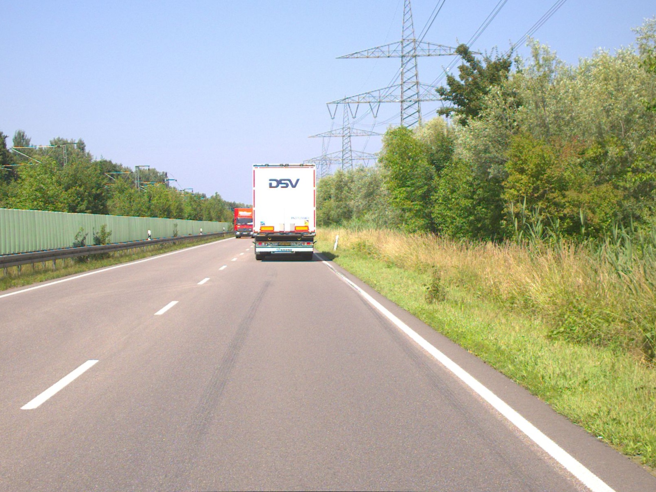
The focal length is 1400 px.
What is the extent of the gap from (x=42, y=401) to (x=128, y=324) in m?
9.07

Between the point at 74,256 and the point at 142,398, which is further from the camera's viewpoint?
the point at 74,256

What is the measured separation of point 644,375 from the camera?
43.0ft

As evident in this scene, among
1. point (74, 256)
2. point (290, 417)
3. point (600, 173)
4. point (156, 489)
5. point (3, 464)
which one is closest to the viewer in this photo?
point (156, 489)

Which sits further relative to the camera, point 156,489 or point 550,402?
point 550,402

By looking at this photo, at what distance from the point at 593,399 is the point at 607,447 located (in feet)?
6.34

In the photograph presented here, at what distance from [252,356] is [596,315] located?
18.4 ft

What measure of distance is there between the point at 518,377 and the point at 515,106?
31.3 metres

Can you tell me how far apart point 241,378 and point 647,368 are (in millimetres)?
4392

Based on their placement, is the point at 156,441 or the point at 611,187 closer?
the point at 156,441

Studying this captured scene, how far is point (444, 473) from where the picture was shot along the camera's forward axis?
856cm

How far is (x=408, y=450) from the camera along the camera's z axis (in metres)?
9.37

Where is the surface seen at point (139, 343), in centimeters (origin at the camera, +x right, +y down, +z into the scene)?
(-238, 122, 1770)

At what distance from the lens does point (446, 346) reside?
57.0 ft

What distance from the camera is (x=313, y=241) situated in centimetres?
5643

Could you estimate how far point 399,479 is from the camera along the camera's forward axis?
27.6 feet

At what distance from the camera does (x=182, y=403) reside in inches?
467

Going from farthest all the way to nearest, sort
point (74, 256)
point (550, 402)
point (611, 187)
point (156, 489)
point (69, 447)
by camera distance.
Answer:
1. point (74, 256)
2. point (611, 187)
3. point (550, 402)
4. point (69, 447)
5. point (156, 489)

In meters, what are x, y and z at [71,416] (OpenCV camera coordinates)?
(-2.00, 1.32, 10.94)

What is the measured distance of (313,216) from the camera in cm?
5611

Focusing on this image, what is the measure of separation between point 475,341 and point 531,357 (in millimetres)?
2333

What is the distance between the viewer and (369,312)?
942 inches

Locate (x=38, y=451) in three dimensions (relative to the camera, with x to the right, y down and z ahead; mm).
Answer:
(-1926, 1356, 9315)
